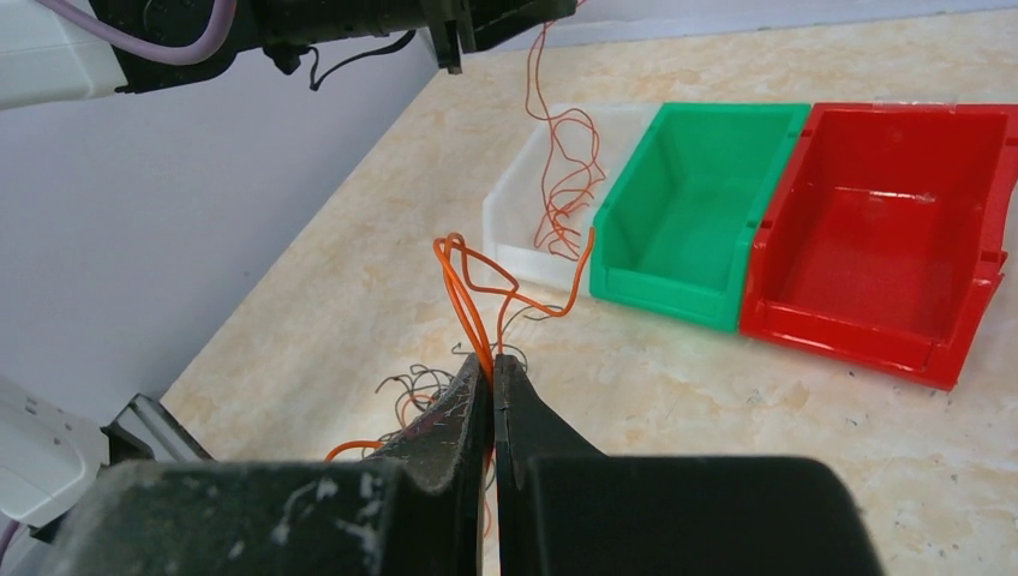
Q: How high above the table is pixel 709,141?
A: 4.9cm
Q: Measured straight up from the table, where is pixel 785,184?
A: 7.9cm
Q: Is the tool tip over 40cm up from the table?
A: No
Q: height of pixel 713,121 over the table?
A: 7.0cm
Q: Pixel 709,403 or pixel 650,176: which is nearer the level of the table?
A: Pixel 709,403
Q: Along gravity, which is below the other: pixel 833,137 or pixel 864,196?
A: Pixel 864,196
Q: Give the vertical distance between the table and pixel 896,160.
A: 3.7cm
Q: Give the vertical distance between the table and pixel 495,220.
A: 6.3cm
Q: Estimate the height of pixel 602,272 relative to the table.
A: 4.8cm
